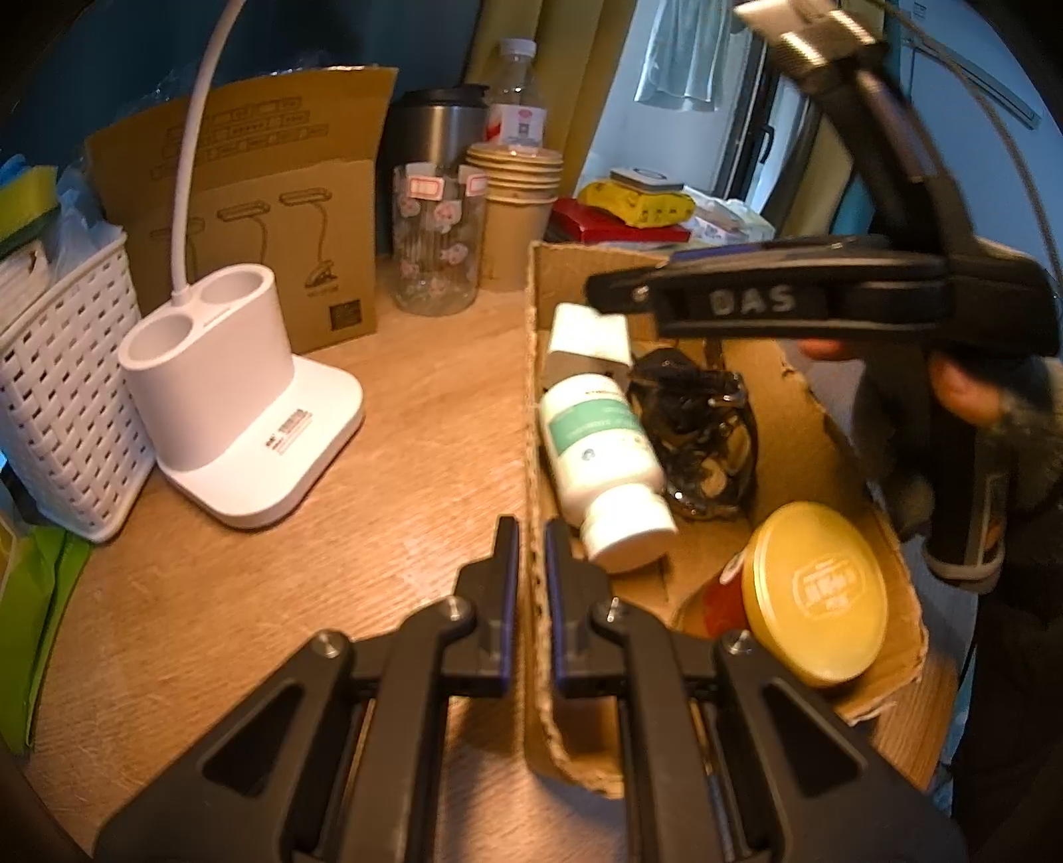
Between the white pill bottle at pixel 603,463 and the yellow lid at pixel 814,588, the one that lies farther from the camera is the white pill bottle.
A grasp on the white pill bottle at pixel 603,463 requires a jaw opening of about 4.0 cm.
The cardboard box at pixel 282,181 has a depth from the camera of 15.5 cm.
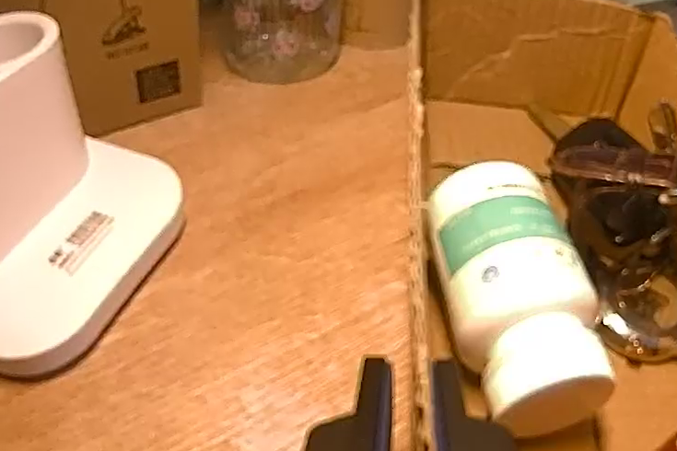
The white pill bottle at pixel 519,292 has a depth from the camera of 14.3 cm.
